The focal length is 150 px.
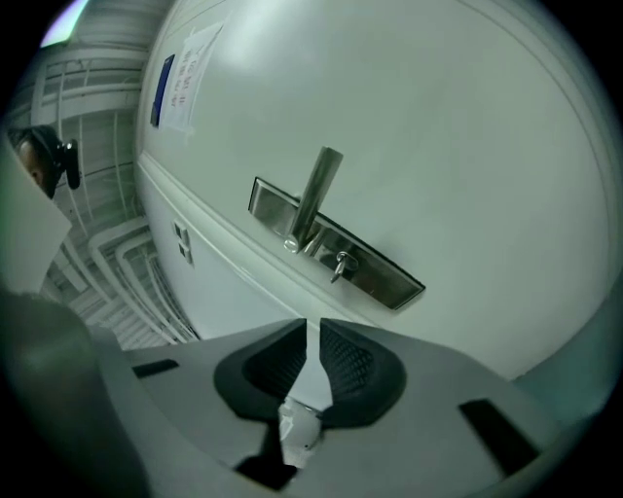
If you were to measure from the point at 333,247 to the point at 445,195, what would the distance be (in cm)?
16.8

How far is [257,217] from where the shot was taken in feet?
0.853

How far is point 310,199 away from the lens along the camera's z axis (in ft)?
0.479

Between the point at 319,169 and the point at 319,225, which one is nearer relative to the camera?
the point at 319,169

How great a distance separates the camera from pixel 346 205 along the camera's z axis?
0.197 meters

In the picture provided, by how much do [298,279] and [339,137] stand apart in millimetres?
257

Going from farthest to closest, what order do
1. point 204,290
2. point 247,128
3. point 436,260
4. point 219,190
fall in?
point 204,290
point 219,190
point 247,128
point 436,260

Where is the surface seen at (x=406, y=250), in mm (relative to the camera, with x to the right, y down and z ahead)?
(133, 4, 187)

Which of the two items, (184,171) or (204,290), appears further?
(204,290)

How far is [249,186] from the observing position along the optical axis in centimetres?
24.7

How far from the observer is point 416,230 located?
17.1 cm

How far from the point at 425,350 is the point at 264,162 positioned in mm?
284

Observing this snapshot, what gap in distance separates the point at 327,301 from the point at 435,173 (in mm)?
279

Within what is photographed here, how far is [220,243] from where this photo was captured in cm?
33.8

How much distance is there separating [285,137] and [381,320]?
363 mm

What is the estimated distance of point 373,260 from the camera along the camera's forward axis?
0.205m

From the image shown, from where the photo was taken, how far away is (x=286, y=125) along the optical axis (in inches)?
6.90

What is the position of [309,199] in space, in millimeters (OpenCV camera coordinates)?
(-3, -49, 146)

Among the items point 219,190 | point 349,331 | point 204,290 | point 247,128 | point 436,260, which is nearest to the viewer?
point 349,331

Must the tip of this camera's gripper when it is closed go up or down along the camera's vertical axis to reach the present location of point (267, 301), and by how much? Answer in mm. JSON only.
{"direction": "down", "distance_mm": 97}

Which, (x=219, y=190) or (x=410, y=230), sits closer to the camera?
(x=410, y=230)

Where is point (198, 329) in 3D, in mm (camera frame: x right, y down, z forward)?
(-1407, 1012, 1403)

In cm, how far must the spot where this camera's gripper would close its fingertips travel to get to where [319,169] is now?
12.7

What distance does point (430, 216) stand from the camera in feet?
0.511

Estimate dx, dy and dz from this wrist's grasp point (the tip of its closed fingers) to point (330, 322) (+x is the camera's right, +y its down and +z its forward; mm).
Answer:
(20, 2, -6)

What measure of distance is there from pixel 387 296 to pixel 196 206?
50.8 centimetres

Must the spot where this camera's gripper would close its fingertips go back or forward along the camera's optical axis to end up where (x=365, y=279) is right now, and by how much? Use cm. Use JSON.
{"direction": "forward", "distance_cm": 11.9}
